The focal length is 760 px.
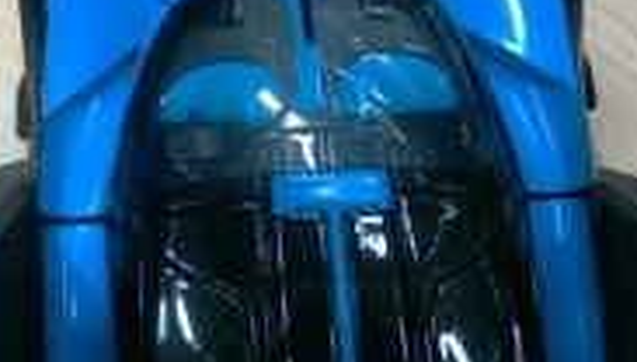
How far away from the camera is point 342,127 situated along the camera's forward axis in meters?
0.074

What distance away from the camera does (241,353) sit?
0.228 ft

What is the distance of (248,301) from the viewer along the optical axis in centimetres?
7.0

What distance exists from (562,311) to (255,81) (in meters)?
0.038

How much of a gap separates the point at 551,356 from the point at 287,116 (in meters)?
0.035

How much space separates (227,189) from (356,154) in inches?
0.50

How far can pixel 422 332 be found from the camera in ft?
0.236

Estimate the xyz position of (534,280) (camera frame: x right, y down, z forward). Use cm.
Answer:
(2.1, 1.0, 7.7)

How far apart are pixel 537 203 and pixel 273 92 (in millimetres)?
29

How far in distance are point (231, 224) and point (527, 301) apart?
0.030 metres

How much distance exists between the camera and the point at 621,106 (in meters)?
0.117

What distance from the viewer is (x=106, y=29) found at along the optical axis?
74 millimetres

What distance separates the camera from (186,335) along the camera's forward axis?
0.231 feet

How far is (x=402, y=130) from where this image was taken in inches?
2.96

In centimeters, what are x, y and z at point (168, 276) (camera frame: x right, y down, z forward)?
(-1.4, 0.9, 7.2)

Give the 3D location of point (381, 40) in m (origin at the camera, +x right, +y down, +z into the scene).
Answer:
(0.006, -0.014, 0.077)

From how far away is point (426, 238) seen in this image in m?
0.074
